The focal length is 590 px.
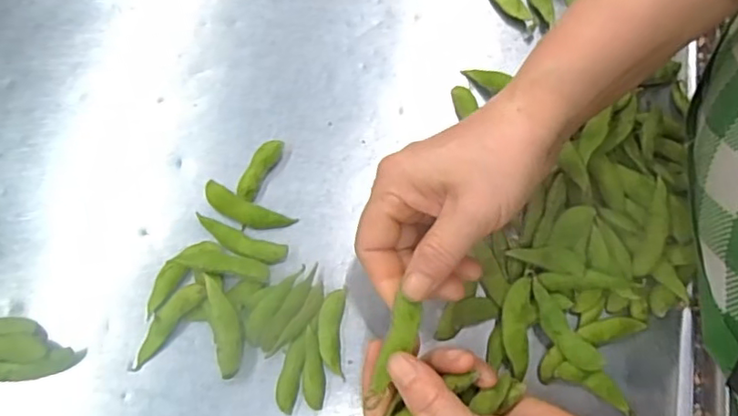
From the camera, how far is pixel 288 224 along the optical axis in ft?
1.261

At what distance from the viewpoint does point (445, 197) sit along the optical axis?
28.5cm

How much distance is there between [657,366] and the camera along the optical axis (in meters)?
0.369

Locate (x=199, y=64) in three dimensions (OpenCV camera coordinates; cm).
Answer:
(-11.9, -10.1, 41.8)

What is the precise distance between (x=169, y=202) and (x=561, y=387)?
27.3cm

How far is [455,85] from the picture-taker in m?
0.418

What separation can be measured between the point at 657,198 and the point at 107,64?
37.4 cm

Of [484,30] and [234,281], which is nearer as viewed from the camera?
[234,281]

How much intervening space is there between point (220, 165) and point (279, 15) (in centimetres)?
12.1

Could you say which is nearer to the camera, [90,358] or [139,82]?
[90,358]

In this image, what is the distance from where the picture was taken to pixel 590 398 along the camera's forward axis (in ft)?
1.174

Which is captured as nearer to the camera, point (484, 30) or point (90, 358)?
point (90, 358)

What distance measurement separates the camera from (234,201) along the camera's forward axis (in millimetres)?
380

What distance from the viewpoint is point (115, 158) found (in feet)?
1.287

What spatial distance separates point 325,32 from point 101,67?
15.8 centimetres

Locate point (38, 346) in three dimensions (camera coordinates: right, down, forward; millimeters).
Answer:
(-193, 81, 347)

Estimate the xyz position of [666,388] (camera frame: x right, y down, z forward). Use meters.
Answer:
(0.185, 0.112, 0.369)

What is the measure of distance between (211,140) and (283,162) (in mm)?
52

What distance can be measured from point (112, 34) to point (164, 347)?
0.222 m

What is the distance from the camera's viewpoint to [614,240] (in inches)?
14.51

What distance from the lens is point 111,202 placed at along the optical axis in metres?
0.385
